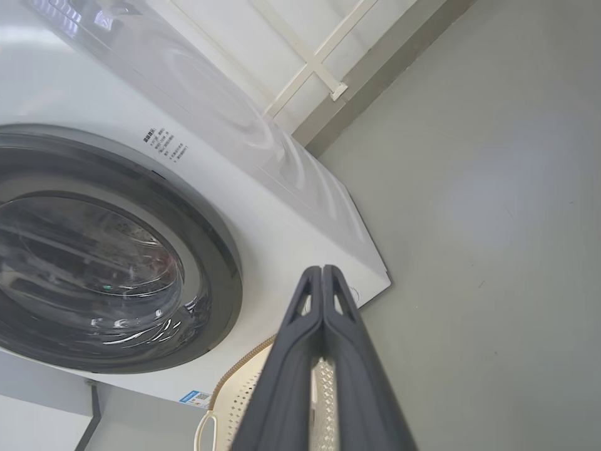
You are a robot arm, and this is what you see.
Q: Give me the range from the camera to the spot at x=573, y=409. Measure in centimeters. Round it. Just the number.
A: 31
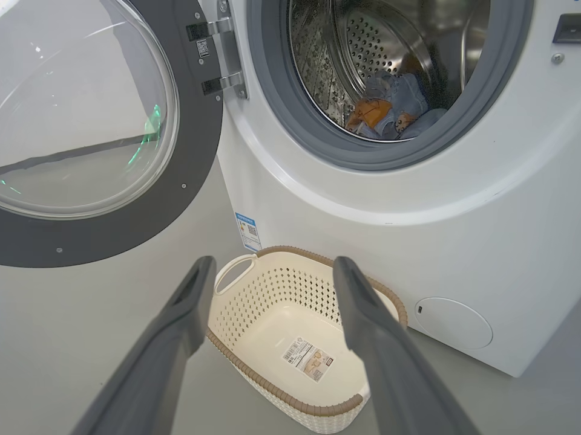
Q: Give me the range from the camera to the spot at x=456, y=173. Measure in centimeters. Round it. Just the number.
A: 35
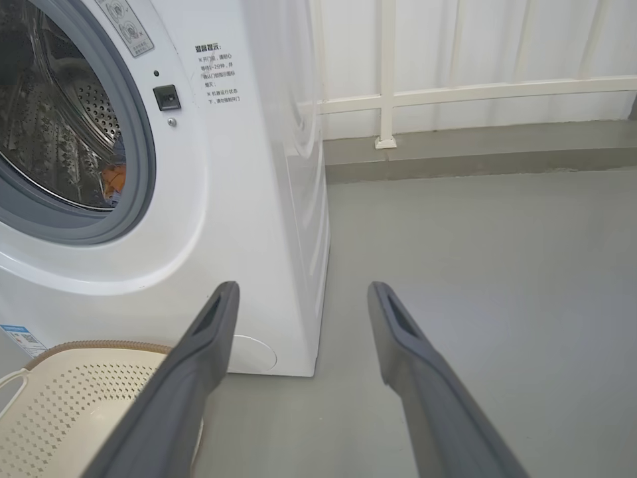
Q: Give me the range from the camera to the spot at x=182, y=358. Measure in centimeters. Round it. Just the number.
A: 7
